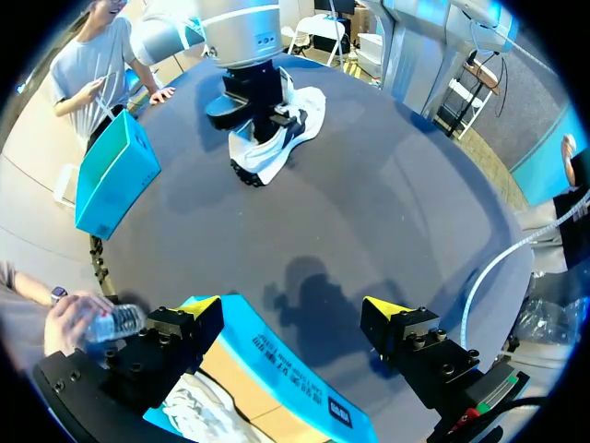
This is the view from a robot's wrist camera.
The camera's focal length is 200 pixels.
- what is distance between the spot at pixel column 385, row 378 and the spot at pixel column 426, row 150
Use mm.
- I'd say 503 mm.
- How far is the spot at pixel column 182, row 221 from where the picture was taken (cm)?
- It's 38.3 cm away.
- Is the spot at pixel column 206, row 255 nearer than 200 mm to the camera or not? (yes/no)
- No.
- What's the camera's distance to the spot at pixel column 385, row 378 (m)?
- It's roughly 0.244 m from the lens.
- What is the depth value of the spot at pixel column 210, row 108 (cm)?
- Maybe 22.8 cm.
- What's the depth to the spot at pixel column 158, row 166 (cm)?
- 43.6 cm.
